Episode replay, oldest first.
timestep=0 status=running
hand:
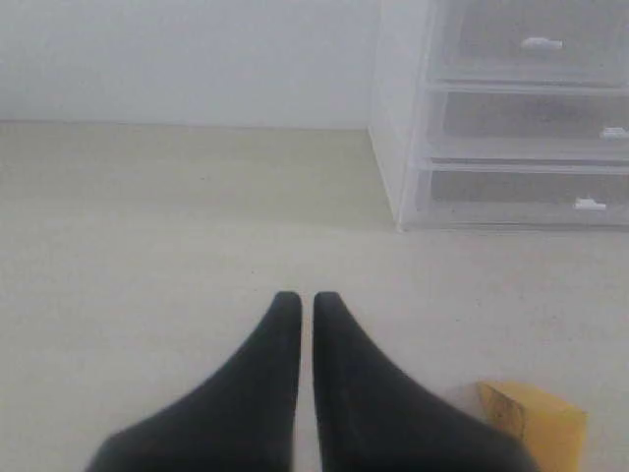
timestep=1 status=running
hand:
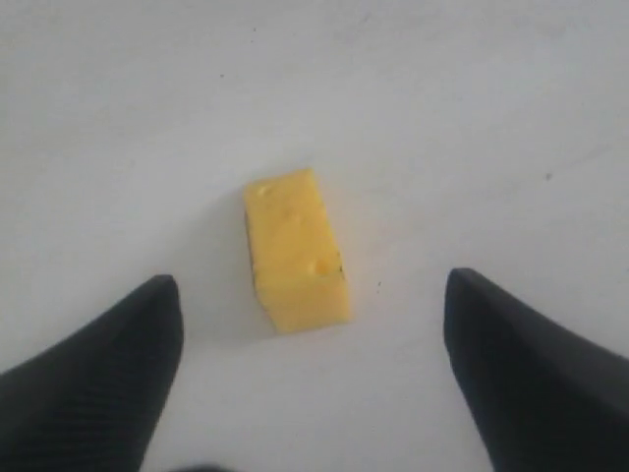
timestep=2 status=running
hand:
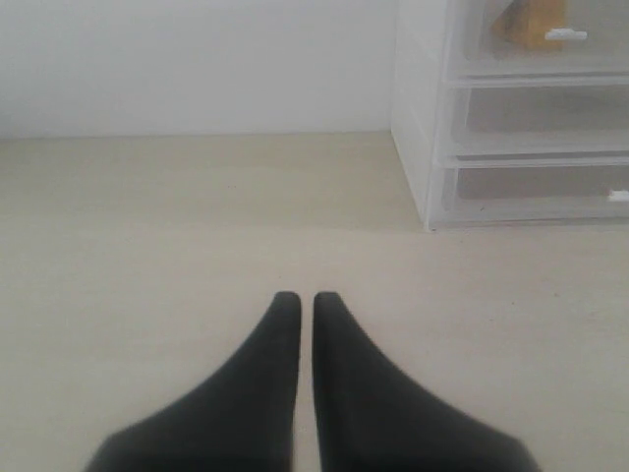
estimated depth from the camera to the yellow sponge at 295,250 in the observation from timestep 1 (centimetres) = 18.7
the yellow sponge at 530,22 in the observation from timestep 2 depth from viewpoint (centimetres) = 38.1
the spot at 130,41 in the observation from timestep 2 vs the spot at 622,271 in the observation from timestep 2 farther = spot at 130,41 in the observation from timestep 2
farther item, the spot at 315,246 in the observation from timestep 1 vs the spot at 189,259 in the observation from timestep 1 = spot at 189,259 in the observation from timestep 1
